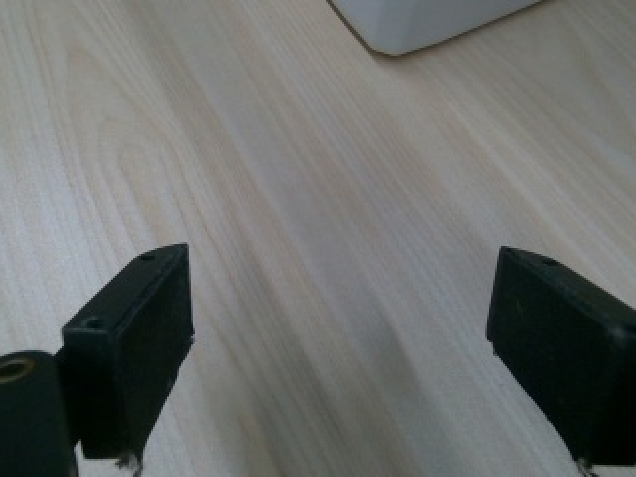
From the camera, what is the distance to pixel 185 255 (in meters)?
0.091

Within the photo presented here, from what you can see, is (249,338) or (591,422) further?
(249,338)

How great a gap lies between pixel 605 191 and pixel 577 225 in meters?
0.019

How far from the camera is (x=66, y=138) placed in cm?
15.2

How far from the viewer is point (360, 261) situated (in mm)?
144

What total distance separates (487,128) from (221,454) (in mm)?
145

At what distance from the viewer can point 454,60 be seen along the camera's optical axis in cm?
17.6

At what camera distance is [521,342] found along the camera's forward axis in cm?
8.9

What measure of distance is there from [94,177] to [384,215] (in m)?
0.102

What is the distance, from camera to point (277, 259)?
0.142 metres

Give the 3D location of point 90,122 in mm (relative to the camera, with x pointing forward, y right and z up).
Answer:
(155, -84, 43)

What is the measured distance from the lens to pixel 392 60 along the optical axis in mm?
174

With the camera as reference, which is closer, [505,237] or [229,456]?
[229,456]

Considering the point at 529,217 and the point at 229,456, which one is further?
the point at 529,217

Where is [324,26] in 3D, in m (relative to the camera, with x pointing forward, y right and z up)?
(0.177, 0.003, 0.087)

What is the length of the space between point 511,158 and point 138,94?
0.142 meters

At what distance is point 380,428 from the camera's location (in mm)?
127

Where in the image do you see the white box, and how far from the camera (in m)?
(424, 24), 0.160 m
